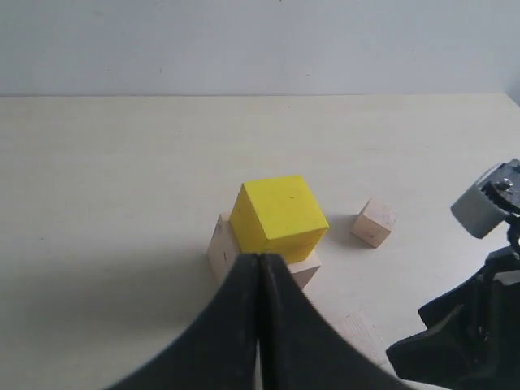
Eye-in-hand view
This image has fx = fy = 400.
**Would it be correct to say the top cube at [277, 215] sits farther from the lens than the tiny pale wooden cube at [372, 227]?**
No

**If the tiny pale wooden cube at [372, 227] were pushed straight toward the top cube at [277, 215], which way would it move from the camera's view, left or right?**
Left

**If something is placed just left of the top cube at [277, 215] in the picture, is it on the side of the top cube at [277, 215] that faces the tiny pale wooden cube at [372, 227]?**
No

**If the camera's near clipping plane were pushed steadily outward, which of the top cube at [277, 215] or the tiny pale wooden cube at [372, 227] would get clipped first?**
The top cube

